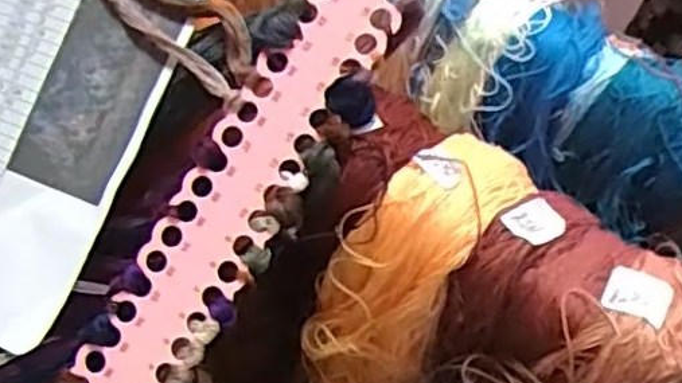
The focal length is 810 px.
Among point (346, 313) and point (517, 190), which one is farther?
point (346, 313)

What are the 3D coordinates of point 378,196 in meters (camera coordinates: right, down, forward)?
(0.019, 0.003, 0.424)

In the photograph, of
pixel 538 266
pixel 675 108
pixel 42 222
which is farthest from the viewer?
pixel 675 108

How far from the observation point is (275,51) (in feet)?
1.443

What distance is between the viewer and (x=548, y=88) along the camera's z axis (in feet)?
1.842

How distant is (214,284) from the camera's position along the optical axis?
16.84 inches

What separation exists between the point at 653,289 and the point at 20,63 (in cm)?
37.6

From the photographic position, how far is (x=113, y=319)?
427 mm

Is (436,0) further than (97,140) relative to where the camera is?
Yes

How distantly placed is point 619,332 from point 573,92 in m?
0.213

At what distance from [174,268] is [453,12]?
0.276m

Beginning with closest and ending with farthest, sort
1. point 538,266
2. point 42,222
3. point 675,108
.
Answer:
point 538,266 < point 42,222 < point 675,108

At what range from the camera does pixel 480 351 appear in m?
0.440

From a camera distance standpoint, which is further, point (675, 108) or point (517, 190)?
point (675, 108)

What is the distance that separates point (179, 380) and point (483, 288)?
0.164 meters

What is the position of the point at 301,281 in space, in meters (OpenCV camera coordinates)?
(-0.028, 0.064, 0.571)

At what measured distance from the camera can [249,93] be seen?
439 millimetres

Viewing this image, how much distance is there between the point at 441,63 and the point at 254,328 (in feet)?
0.773

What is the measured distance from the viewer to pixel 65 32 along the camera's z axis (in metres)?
0.480

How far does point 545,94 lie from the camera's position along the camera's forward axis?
565mm

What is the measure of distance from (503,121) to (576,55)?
6.5 centimetres

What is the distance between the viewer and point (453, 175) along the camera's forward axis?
42.1 cm

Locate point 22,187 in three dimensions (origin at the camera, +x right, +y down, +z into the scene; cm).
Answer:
(-18.8, -0.2, 46.7)
